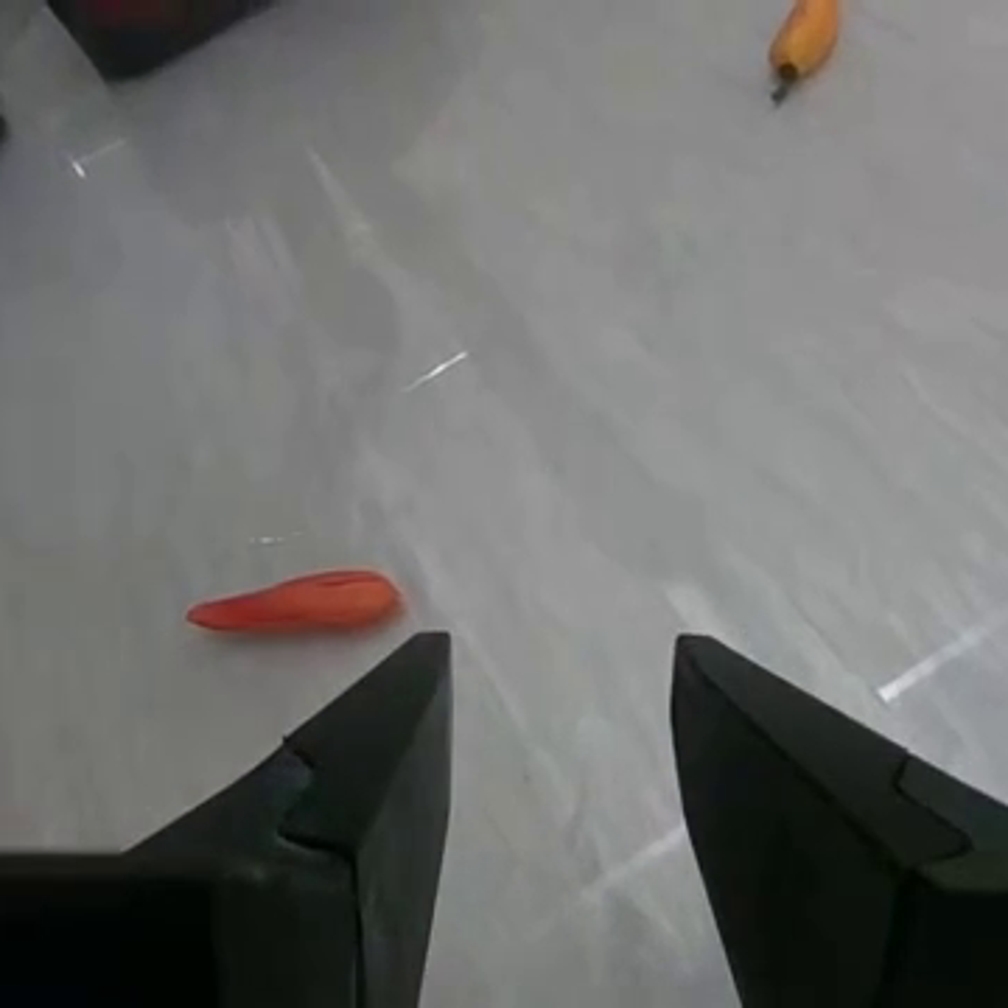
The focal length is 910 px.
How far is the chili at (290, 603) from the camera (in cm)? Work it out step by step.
Physical size ≈ 5.8 cm
Edge pixels: (200, 603), (401, 603)
Size in pixels = 401 − 200 = 201 px
Distance = focal length × physical size ÷ size in pixels = 910 × 5.8 ÷ 201 = 26.3 cm
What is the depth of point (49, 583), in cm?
28.4
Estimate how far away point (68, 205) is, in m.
0.38
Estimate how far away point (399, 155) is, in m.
0.35
